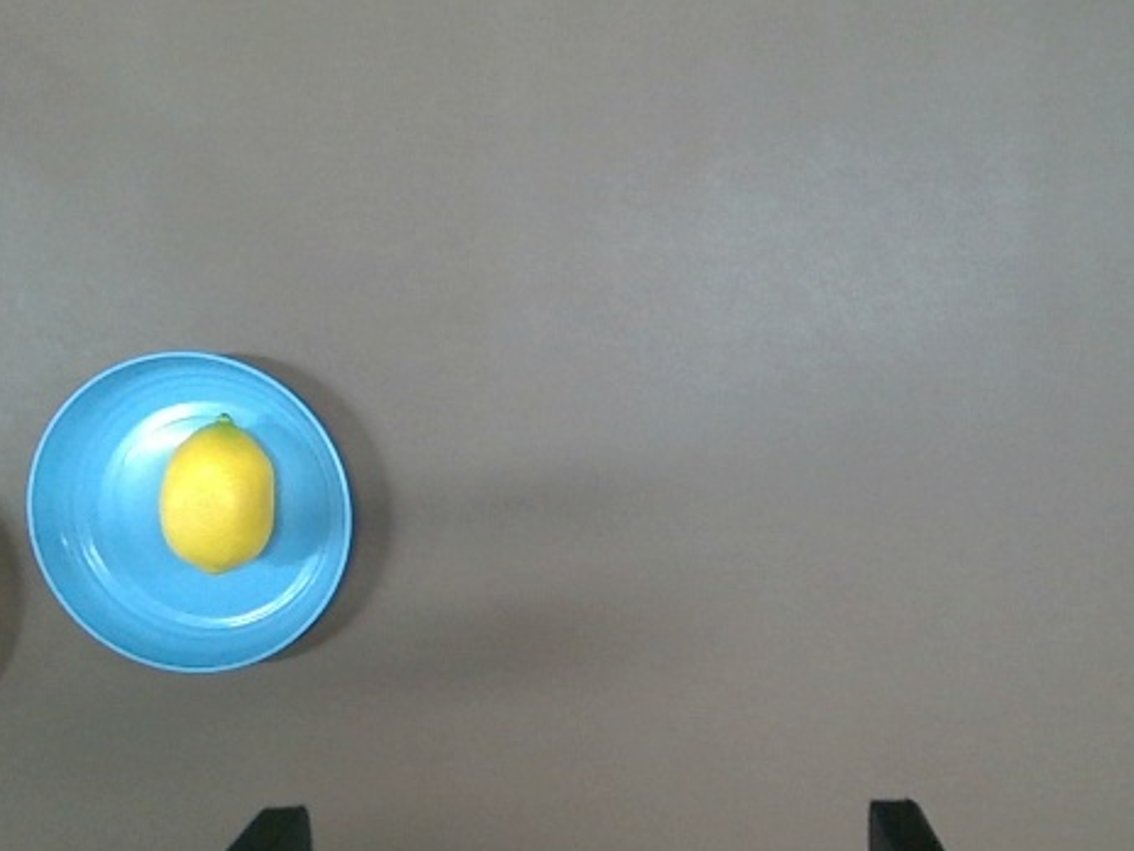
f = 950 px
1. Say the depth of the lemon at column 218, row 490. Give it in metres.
Estimated at 0.536 m.
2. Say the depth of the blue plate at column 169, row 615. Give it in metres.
Estimated at 0.596 m.
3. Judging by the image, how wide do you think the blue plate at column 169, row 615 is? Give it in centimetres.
About 20.0 cm across.
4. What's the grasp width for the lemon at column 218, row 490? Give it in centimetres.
The lemon at column 218, row 490: about 7.5 cm.
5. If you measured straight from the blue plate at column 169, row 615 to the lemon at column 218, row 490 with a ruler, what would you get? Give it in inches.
Approximately 4.6 in.
